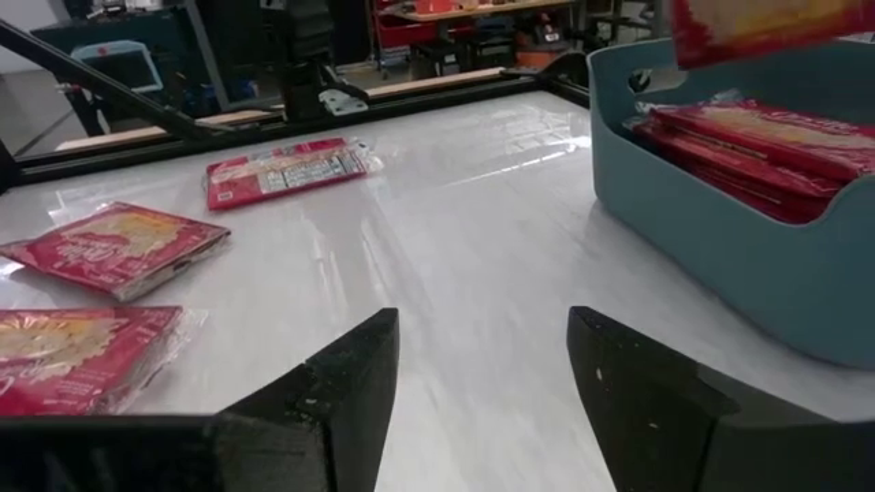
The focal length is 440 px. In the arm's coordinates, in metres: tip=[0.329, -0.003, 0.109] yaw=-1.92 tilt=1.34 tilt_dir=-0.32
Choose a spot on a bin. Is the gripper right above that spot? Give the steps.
Bin: pixel (684, 202)
Where the gripper would land: below the picture
Error right in the picture ≈ 0.134 m
Error up in the picture ≈ 0.164 m
Picture right, in the arm's axes = (cos(yaw), sin(yaw)) = (cos(-1.92), sin(-1.92)) = (-0.342, -0.940)
Picture up, in the arm's axes = (-sin(yaw), cos(yaw)) = (0.940, -0.342)
Move = error right × picture right + error up × picture up = 0.134 × (-0.342, -0.940) + 0.164 × (0.940, -0.342) = (0.108, -0.182) m
Goal = tip + move = (0.329, -0.003) + (0.108, -0.182) = (0.437, -0.185) m
Distance to move = √(0.108² + (-0.182)²) = 0.212 m
Lined up (within 0.02 m)? 0.212 ≥ 0.02, so no
